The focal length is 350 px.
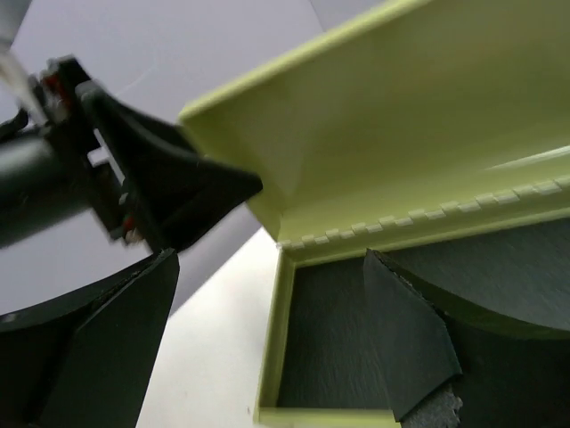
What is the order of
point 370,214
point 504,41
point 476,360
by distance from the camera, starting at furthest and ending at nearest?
point 370,214 > point 504,41 > point 476,360

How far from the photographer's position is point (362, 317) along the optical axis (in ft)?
0.921

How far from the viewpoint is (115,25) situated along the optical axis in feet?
1.469

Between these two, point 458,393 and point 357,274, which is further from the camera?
point 357,274

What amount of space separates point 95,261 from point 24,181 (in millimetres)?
430

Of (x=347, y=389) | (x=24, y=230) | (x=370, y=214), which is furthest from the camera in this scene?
(x=370, y=214)

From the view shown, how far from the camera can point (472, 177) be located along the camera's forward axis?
0.902 ft

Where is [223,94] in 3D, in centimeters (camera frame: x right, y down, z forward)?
(-4.4, -8.9, 24.7)

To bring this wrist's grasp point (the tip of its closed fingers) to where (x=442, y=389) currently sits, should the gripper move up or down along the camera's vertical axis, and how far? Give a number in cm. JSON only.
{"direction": "down", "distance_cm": 2.2}

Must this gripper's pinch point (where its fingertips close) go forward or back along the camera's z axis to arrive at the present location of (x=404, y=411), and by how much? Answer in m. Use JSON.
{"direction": "back", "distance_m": 0.049}

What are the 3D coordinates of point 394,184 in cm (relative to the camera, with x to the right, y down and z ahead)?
(9.6, -3.1, 30.4)

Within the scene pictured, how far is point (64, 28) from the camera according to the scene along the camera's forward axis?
42.5 centimetres

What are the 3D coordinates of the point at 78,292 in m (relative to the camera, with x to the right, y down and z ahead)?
(-0.057, 0.020, 0.095)

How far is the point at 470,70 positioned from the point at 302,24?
0.421 m

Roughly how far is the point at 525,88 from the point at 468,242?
0.378 feet

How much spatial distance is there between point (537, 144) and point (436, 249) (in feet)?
0.348

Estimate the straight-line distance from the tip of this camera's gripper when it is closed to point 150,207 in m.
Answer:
0.085

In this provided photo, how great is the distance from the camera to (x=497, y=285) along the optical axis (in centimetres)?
24.3

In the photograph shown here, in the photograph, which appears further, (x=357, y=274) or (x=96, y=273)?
(x=96, y=273)

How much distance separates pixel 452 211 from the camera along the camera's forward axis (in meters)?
0.271

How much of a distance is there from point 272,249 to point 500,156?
0.398 meters

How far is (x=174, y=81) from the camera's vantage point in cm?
51.2

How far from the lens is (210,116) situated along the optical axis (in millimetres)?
261

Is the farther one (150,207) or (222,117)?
(222,117)

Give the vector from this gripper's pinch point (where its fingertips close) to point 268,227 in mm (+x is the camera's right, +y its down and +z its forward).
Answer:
(-10, -8, 187)

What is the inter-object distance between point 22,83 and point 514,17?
0.267 m

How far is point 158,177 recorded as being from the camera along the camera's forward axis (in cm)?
19.3
